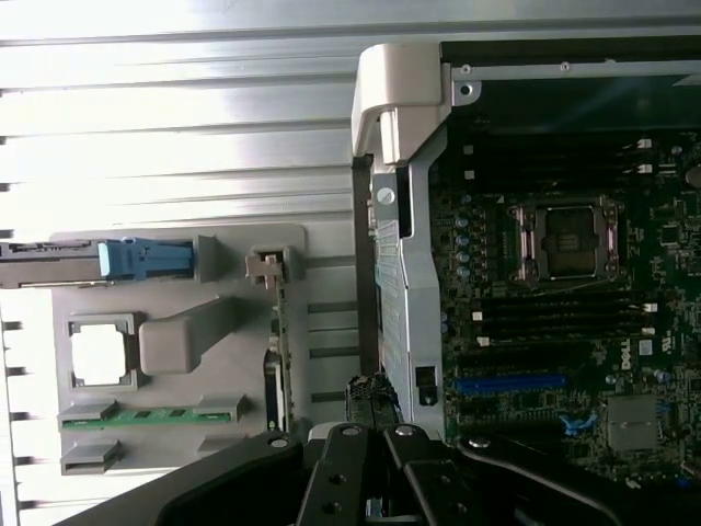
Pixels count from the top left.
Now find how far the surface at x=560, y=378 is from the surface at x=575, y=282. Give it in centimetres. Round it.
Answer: 8
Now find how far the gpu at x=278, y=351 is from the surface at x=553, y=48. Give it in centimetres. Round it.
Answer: 24
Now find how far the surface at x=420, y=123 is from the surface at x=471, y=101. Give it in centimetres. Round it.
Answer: 3
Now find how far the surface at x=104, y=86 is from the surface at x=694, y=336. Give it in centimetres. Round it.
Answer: 56
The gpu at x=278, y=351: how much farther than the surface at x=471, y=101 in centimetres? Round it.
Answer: 9
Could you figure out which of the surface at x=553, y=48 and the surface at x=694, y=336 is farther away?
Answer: surface at x=694, y=336
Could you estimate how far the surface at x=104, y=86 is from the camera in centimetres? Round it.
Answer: 37
